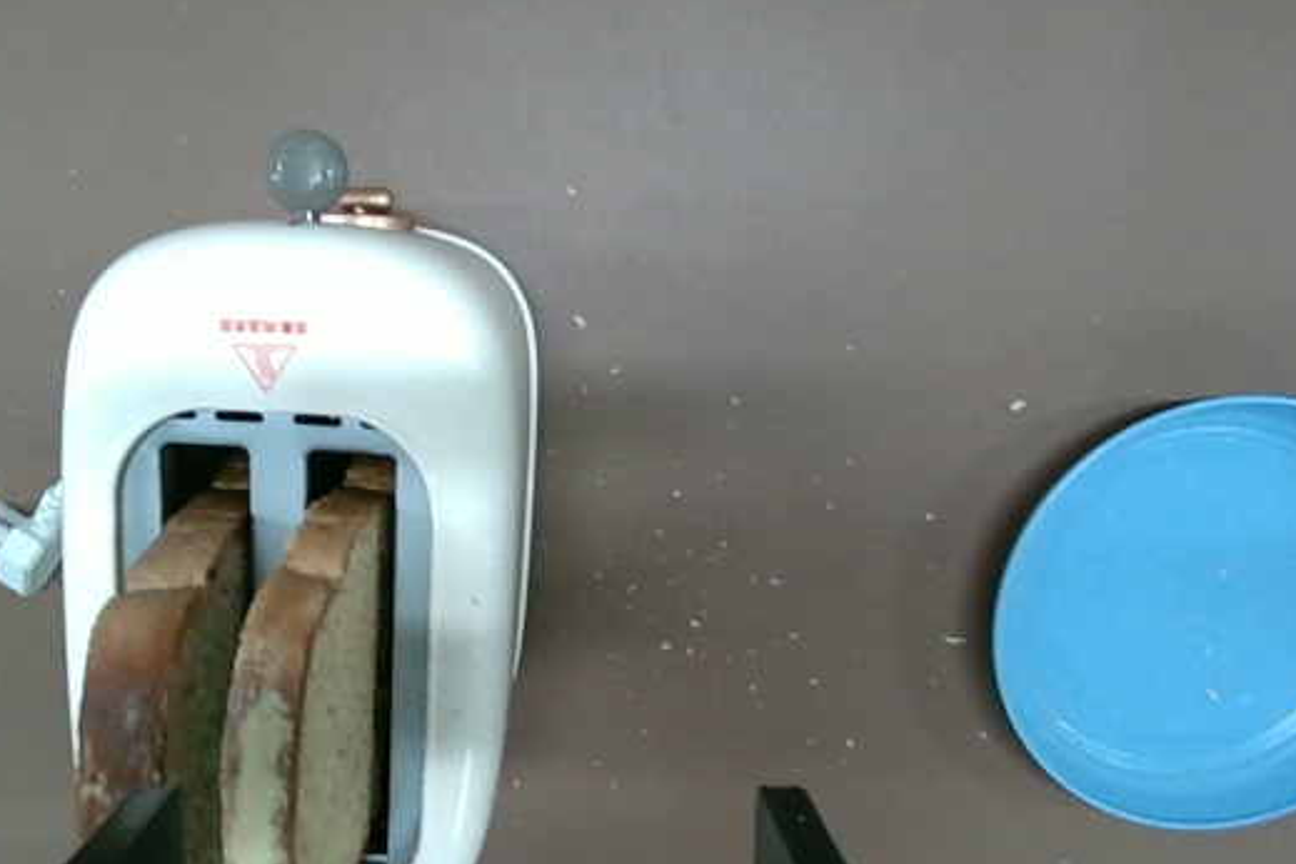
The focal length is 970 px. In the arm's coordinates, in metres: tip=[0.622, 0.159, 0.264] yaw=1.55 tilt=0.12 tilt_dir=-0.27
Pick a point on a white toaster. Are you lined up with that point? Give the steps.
White toaster: pixel (473, 605)
Going straight down, the gripper lands at: (512, 572)
Offset right in the picture ≈ -0.011 m
Offset up in the picture ≈ -0.007 m
Picture right, in the arm's axes = (cos(yaw), sin(yaw)) = (cos(1.55), sin(1.55)) = (0.021, 1.000)
Picture up, in the arm's axes = (-sin(yaw), cos(yaw)) = (-1.000, 0.021)
Move = offset right × picture right + offset up × picture up = -0.011 × (0.021, 1.000) + (-0.007) × (-1.000, 0.021) = (0.007, -0.011) m
New position = tip + move = (0.622, 0.159) + (0.007, -0.011) = (0.629, 0.148) m
Distance to move = √(0.007² + (-0.011)²) = 0.013 m
Lined up (within 0.02 m)? 0.013 < 0.02, so yes
